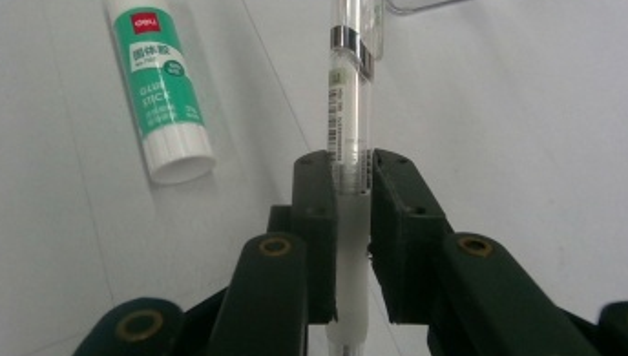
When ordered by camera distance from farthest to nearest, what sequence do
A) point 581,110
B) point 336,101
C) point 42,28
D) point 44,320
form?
point 581,110
point 42,28
point 44,320
point 336,101

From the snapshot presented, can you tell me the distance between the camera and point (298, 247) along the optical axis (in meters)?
0.071

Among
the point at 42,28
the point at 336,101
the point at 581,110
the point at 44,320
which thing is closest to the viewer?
the point at 336,101

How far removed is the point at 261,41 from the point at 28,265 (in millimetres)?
136

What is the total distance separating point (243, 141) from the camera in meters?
0.175

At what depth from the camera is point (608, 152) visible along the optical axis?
7.78 inches

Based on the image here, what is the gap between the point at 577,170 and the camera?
0.630 feet

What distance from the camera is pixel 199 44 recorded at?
0.618 feet

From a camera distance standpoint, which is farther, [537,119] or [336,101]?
[537,119]

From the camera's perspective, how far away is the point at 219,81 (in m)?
0.183

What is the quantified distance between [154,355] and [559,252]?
0.181 metres

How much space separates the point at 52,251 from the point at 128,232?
0.028m

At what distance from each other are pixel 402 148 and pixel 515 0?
0.123m

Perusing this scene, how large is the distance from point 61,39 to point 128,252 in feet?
0.351

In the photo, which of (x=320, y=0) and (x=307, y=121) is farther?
(x=320, y=0)

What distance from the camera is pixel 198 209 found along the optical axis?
0.163 m

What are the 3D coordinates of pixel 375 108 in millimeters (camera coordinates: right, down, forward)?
(29, -33, 189)

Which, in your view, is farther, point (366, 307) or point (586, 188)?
point (586, 188)

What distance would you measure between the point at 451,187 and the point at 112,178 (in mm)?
147

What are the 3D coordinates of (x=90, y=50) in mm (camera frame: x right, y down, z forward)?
(-103, -59, 180)

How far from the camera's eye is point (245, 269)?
65 mm

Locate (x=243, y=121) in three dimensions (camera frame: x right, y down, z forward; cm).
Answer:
(-3.2, -2.6, 17.8)

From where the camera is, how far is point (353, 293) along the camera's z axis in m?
0.095
